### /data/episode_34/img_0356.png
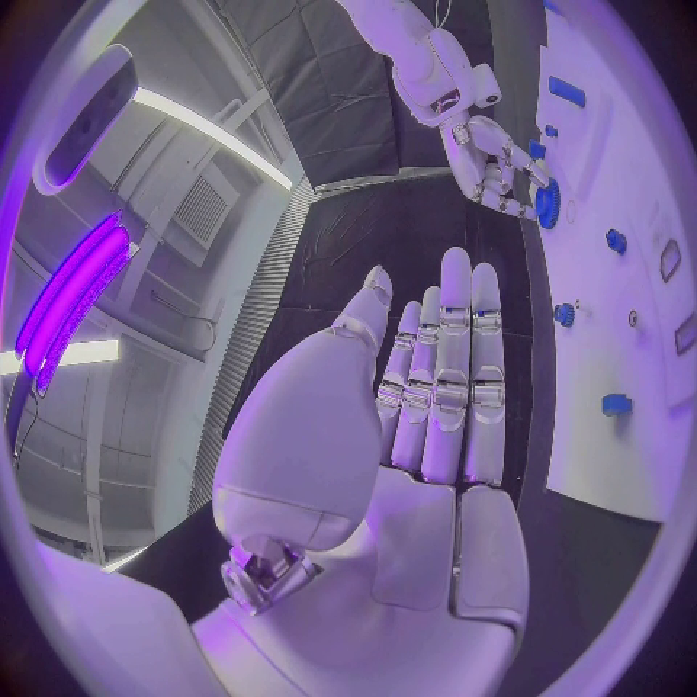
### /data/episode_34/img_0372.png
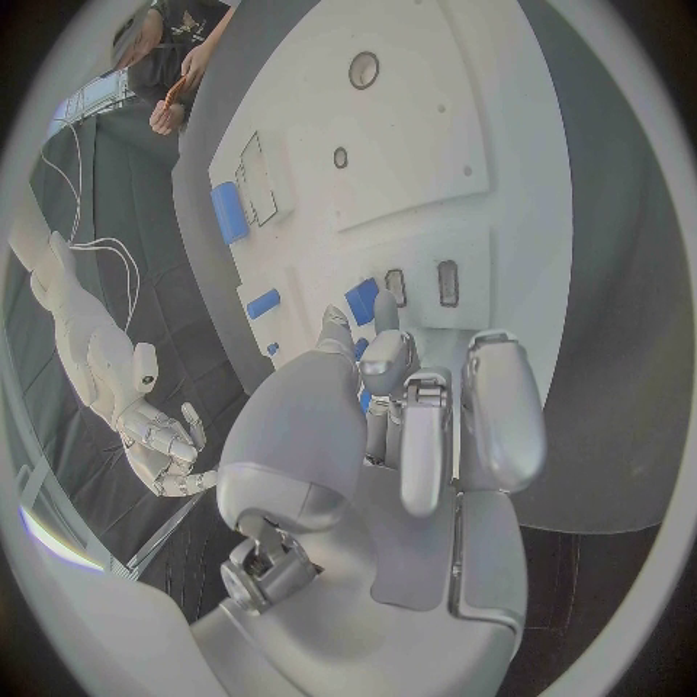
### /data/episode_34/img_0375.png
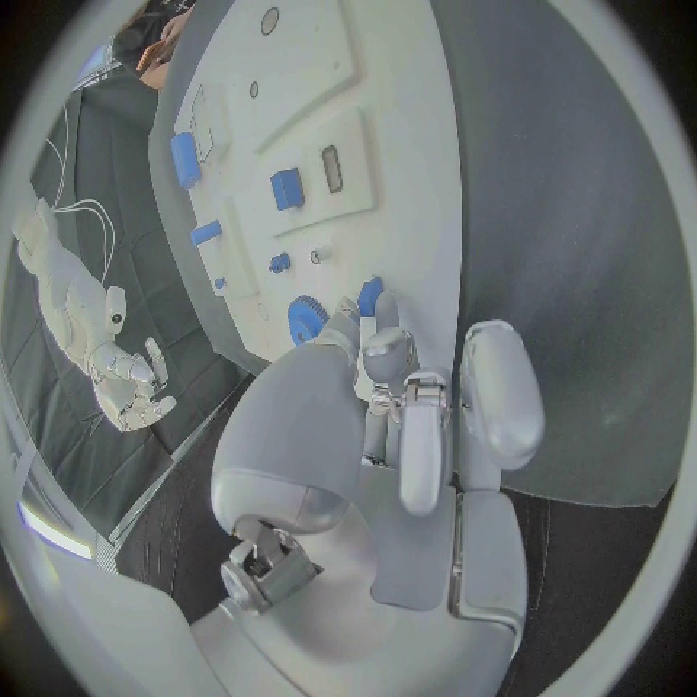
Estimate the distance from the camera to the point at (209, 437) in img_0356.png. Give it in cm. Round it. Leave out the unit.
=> 125
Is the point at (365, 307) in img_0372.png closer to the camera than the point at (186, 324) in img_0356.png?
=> Yep.
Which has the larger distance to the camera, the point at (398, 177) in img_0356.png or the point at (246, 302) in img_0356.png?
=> point at (246, 302) in img_0356.png
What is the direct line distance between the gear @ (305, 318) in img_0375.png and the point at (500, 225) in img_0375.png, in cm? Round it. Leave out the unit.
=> 17
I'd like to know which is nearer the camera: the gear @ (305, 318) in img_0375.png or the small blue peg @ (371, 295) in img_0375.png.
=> small blue peg
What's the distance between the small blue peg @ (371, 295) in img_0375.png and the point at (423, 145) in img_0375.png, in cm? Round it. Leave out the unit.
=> 8
